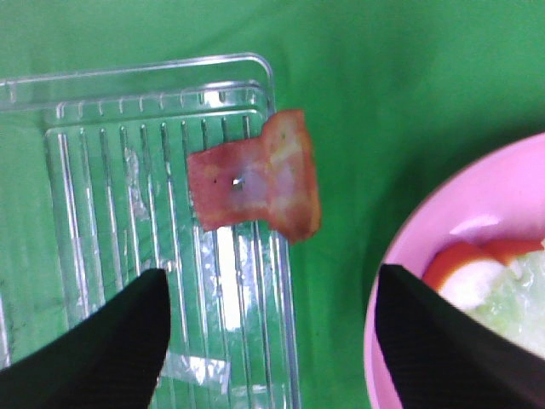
Input: what is distance of the reddish bacon strip at column 256, row 175 to the camera
Report lengths in millimeters. Tell me briefly.
Output: Its depth is about 222mm.
Input: what is distance of the spot at column 175, row 80 to the camera
Report lengths in millimeters. Tell me briefly.
Output: Its depth is about 223mm.
Input: what is distance of the spot at column 390, row 290 to the camera
Report lengths in millimeters. Tell me briefly.
Output: Its depth is about 108mm.
Input: what is distance of the spot at column 248, row 52 to the camera
Report lengths in millimeters. Tell me briefly.
Output: Its depth is about 219mm.
Input: what is distance of the spot at column 283, row 306 to the camera
Report lengths in millimeters. Tell me briefly.
Output: Its depth is about 230mm.
